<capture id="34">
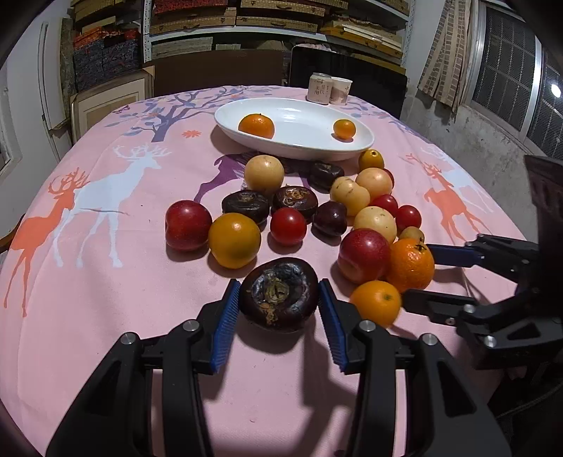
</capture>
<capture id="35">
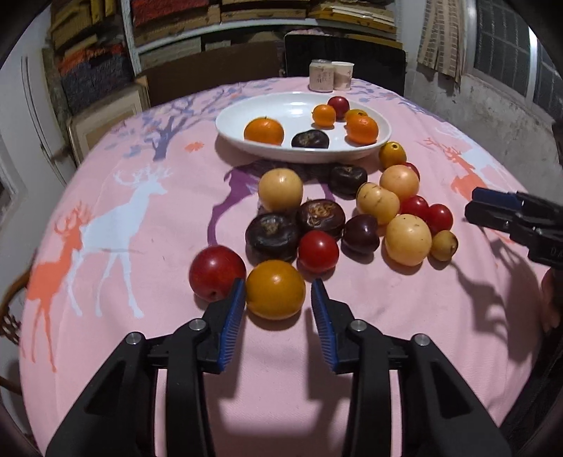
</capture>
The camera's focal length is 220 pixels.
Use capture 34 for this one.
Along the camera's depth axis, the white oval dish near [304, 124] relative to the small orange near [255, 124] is farther.
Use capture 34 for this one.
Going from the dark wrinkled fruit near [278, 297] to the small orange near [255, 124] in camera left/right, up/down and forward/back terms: 2.9 cm left, 16.8 cm up and 13.8 cm forward.
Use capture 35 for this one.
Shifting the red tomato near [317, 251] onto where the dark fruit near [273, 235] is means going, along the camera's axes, 3.0 cm left, 1.1 cm up and 1.1 cm forward.
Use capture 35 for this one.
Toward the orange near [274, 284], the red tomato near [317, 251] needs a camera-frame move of 2.9 cm left, 1.6 cm down and 2.5 cm back.
